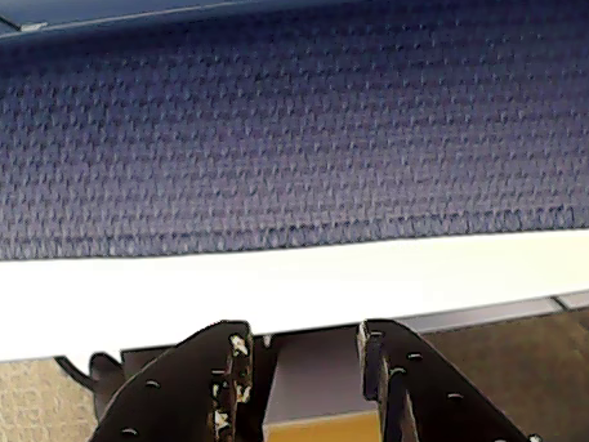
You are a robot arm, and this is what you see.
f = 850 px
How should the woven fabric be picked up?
Pinch it gently by its edge and lift slowly so the weave doesn't snag.
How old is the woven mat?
Can't tell from the photo.
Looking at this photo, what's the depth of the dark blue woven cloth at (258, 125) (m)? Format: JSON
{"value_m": 0.303}
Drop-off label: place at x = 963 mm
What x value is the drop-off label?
963 mm
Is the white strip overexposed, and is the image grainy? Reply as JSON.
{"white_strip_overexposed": true, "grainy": true}
